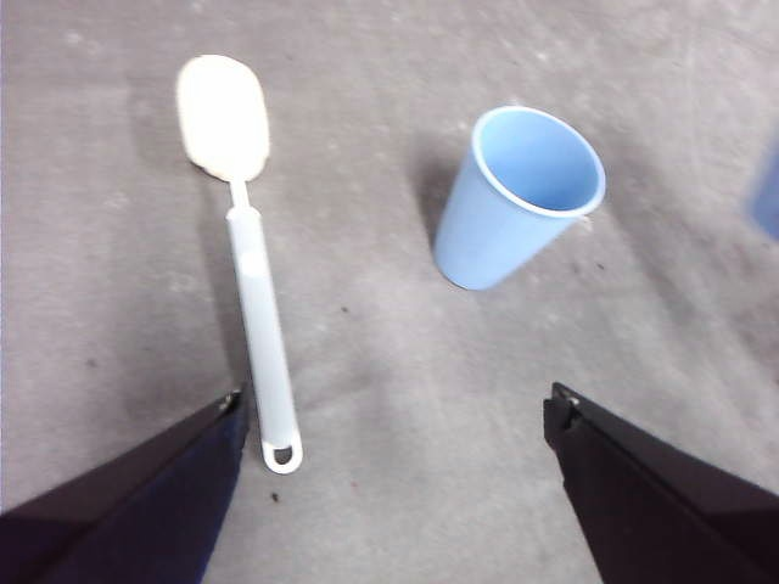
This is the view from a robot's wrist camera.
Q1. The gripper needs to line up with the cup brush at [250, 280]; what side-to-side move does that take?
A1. Left by 9.0 centimetres.

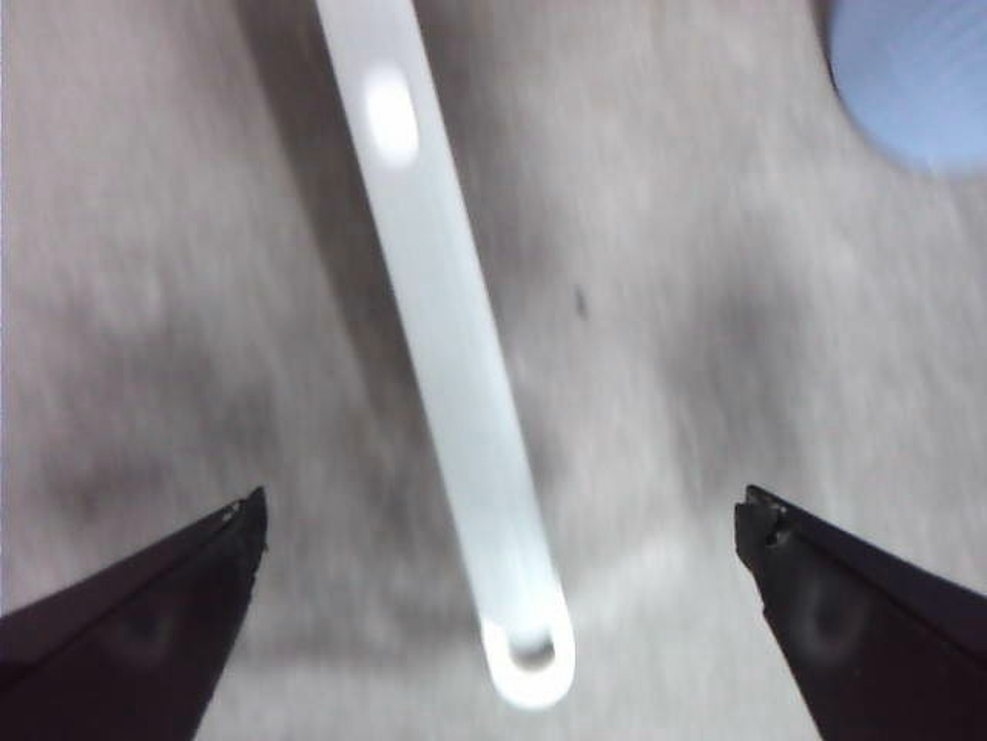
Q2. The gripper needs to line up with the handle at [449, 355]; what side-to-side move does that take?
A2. Left by 1.2 centimetres.

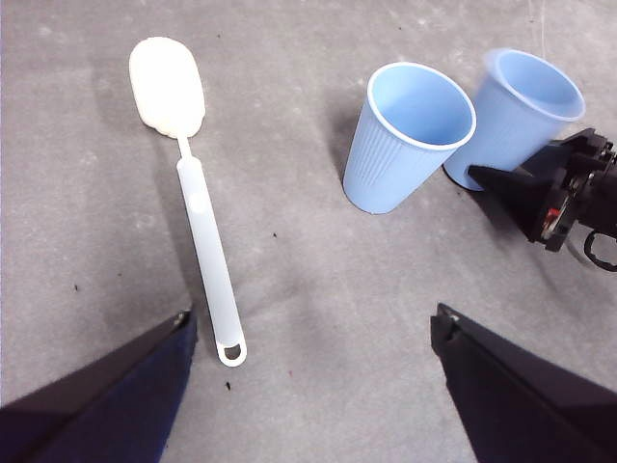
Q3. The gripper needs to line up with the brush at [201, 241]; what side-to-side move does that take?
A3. Left by 8.5 centimetres.

